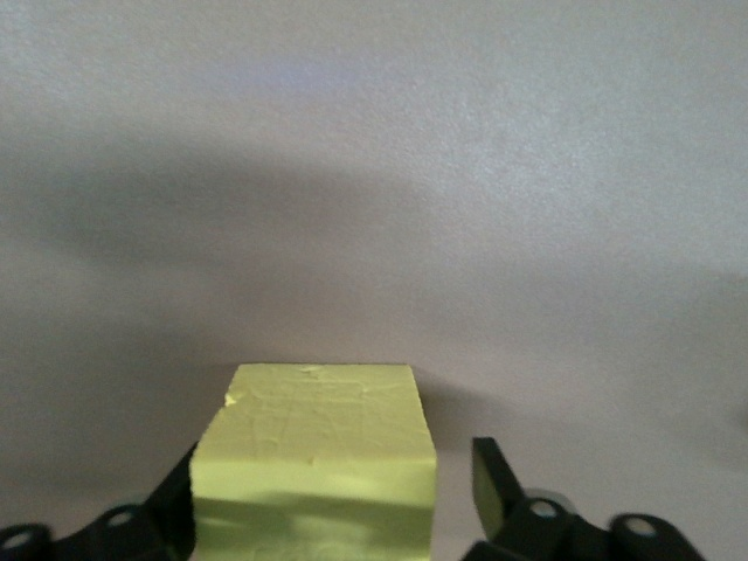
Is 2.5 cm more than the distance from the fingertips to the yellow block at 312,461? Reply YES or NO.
NO
